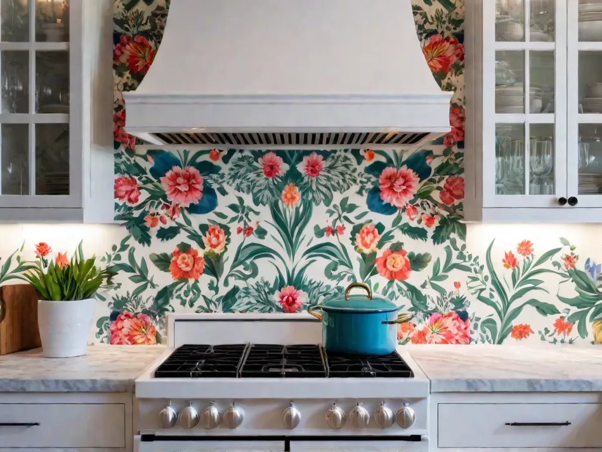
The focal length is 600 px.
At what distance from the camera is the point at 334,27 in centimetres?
198

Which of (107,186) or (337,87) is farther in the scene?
(107,186)

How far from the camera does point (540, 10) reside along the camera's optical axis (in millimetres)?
2061

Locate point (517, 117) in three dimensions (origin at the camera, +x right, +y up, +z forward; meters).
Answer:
(0.74, 0.37, 2.05)

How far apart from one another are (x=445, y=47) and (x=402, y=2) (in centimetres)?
43

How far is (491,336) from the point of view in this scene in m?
2.37

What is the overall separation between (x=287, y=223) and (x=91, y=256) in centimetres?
78

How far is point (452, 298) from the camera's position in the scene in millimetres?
2373

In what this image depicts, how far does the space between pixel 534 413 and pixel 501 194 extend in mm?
721

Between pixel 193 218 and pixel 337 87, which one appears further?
pixel 193 218

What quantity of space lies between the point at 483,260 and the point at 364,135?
0.73 meters

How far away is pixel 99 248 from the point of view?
238cm

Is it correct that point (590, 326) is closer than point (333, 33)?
No

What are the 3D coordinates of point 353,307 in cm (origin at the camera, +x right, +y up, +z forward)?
(18, -27, 199)

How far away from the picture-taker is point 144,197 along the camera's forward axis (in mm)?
2378

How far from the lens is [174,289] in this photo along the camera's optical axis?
2.38 m

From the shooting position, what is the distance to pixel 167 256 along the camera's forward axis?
2.38m

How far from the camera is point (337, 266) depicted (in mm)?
2375

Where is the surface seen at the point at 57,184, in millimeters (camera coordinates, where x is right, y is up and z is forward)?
(-832, 142, 2058)

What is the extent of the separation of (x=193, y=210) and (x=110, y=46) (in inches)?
27.8

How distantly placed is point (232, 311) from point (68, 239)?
71cm
